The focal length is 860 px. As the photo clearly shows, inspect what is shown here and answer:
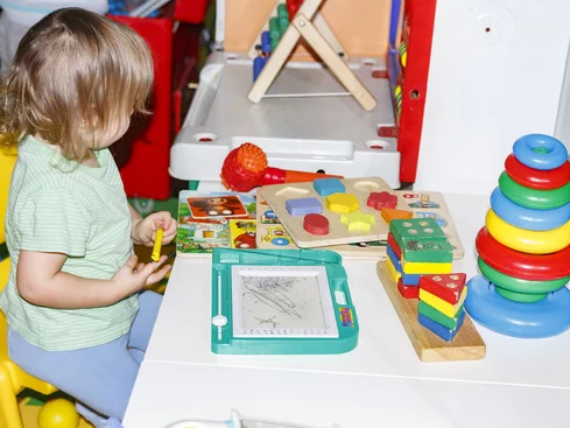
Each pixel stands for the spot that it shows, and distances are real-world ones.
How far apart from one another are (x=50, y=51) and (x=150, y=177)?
3.59ft

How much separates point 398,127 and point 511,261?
50 centimetres

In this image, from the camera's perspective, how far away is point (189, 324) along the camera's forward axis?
103 centimetres

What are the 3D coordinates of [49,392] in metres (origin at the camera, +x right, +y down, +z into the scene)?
(-0.34, 0.26, 1.23)

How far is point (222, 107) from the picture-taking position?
1.60 m

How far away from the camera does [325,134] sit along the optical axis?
59.1 inches

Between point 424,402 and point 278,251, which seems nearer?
point 424,402

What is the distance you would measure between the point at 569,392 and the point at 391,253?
0.29 m

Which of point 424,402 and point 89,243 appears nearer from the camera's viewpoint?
point 424,402

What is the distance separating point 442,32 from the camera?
1.29 m

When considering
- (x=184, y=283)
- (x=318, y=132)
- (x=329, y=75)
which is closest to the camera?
(x=184, y=283)

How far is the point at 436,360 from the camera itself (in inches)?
38.5

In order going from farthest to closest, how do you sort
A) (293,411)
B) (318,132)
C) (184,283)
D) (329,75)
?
(329,75), (318,132), (184,283), (293,411)

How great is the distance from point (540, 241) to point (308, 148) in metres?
0.54

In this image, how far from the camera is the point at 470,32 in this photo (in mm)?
1290

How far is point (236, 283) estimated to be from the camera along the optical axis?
3.58 ft

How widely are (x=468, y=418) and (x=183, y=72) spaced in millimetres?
1499

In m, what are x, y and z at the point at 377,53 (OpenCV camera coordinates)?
(0.20, -0.35, 1.88)

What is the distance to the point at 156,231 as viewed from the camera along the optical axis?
1274mm

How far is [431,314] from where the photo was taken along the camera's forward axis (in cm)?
100

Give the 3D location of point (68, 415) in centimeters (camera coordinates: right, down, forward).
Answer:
(-38, 35, 151)

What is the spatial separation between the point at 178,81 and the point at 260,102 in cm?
56
